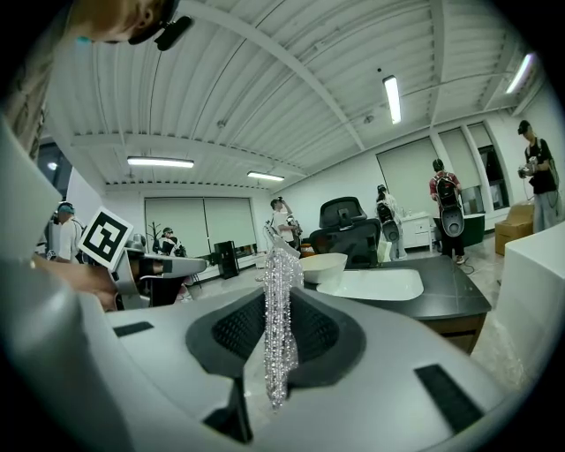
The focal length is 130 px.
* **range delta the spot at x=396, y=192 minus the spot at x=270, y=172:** -123 centimetres
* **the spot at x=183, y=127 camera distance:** 158 centimetres
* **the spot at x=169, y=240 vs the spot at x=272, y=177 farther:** The spot at x=272, y=177
